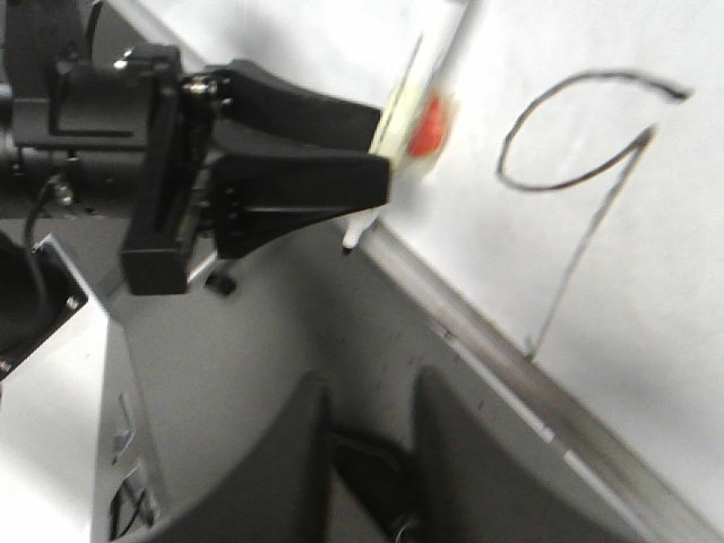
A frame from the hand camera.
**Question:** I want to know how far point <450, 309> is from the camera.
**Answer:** 0.273 m.

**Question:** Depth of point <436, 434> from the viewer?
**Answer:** 0.104 m.

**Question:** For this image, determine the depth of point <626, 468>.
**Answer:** 0.229 m.

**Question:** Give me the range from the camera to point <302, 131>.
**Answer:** 0.255 m.

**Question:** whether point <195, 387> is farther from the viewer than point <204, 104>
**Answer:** Yep.

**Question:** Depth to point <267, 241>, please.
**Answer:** 0.230 m.

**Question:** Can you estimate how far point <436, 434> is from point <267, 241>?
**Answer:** 0.143 m.

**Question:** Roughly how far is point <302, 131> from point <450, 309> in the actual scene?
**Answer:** 0.111 m.

